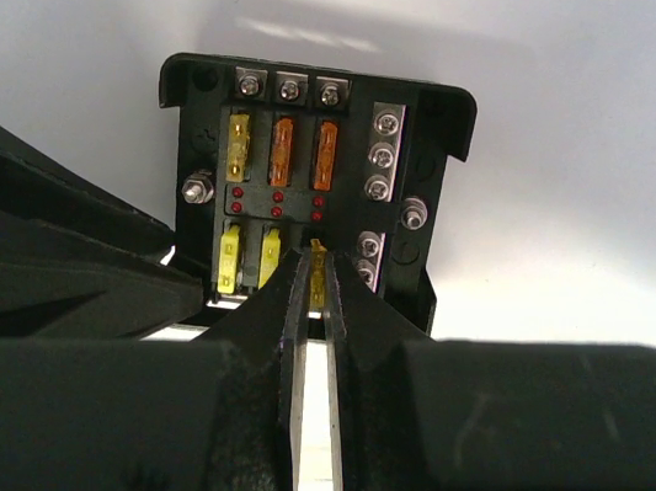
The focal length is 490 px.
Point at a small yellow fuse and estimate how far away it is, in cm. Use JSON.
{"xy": [318, 252], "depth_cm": 14.7}
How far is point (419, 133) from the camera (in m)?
0.148
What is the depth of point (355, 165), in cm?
14.3
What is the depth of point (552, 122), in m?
0.167
